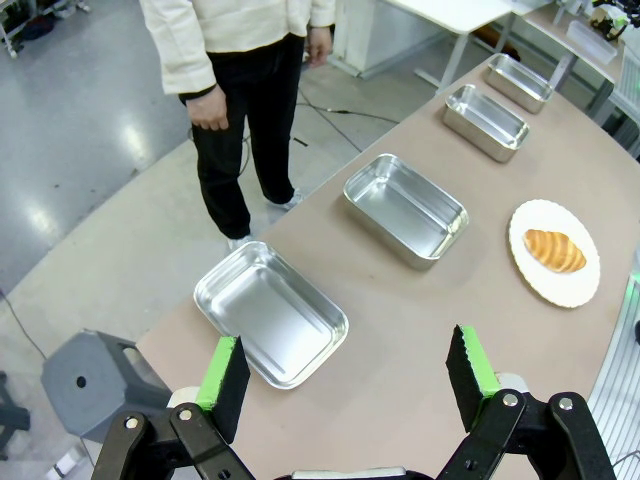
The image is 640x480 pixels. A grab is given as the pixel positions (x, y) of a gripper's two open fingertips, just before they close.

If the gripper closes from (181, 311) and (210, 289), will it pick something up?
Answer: No

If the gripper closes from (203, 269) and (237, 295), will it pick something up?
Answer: Yes

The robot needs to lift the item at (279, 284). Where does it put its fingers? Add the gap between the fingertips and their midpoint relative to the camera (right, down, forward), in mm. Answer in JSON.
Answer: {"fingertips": [[214, 349], [241, 324]], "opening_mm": 50, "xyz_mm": [-122, 121, 460]}

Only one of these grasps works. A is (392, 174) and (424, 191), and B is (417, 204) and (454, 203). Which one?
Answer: B

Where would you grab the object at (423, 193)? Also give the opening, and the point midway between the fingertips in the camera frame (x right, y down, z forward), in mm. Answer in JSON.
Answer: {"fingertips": [[335, 185], [366, 198]], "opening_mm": 54, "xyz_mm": [50, -85, 575]}

